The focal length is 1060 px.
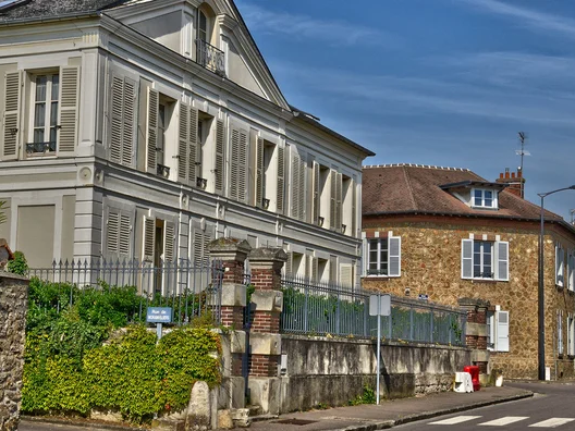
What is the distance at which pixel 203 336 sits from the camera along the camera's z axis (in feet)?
56.8

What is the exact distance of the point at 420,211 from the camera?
47069 mm

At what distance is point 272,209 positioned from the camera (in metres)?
32.2

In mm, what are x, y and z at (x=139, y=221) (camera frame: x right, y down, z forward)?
(-3509, 142, 25135)

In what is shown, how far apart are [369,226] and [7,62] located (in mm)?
26703

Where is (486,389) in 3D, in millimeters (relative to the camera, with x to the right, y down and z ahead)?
(6134, 5361, 32695)

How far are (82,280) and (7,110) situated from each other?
4.95 meters

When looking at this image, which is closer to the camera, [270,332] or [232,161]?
[270,332]

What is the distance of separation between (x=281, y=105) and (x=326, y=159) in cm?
433

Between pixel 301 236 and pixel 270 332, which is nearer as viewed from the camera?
pixel 270 332

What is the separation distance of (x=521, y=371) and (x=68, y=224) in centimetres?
2972

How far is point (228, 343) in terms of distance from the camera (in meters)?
17.7

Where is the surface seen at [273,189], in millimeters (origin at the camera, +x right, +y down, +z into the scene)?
(-414, -779, 32186)

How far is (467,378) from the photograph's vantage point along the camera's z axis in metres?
30.8

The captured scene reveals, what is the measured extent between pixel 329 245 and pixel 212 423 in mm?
19460

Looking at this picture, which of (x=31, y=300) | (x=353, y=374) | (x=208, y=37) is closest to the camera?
(x=31, y=300)

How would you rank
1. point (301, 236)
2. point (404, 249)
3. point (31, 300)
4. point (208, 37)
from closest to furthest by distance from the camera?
point (31, 300)
point (208, 37)
point (301, 236)
point (404, 249)

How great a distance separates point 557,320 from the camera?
4970cm

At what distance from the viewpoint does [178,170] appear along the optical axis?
1053 inches

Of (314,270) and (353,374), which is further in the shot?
(314,270)

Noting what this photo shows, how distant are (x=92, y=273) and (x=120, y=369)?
8.37 feet

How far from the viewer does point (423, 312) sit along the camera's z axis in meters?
29.1

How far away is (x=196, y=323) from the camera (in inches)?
698
